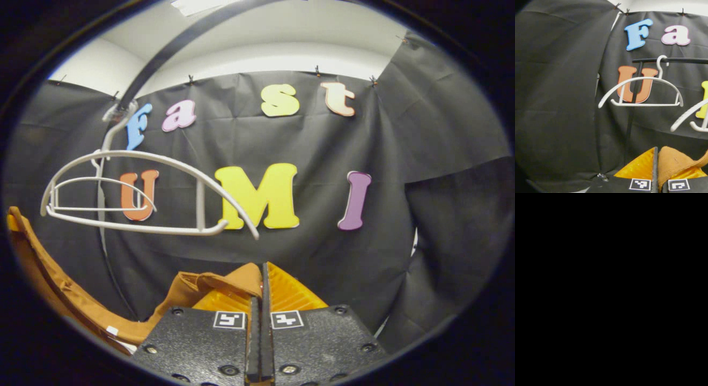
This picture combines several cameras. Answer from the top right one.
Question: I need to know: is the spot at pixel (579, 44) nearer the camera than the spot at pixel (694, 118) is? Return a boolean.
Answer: False

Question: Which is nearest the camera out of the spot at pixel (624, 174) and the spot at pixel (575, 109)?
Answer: Out of the spot at pixel (624, 174) and the spot at pixel (575, 109), closest to the camera is the spot at pixel (624, 174).

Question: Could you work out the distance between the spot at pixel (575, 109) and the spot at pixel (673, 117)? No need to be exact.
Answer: Measured in 3D, the distance from the spot at pixel (575, 109) to the spot at pixel (673, 117) is 74 cm.

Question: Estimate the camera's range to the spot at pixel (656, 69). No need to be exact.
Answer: The distance from the camera to the spot at pixel (656, 69) is 80 cm.

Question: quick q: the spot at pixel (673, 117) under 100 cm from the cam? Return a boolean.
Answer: True

